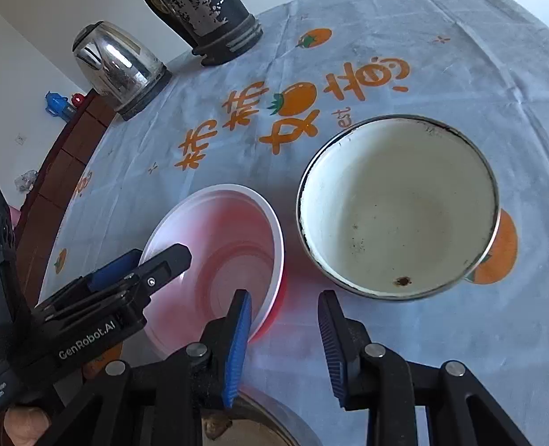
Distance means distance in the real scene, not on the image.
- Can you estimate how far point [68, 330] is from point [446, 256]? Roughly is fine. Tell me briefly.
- Best guess: 199 millimetres.
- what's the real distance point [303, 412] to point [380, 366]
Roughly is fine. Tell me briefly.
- ~101 millimetres
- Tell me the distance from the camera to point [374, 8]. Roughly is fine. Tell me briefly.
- Looks like 308 millimetres.
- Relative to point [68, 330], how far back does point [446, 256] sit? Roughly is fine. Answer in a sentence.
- I'd say 40 millimetres.
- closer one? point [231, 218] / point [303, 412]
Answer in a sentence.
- It's point [303, 412].
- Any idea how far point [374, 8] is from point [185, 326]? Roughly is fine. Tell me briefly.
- Around 480 millimetres, point to point.
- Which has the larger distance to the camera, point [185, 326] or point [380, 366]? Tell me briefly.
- Point [185, 326].
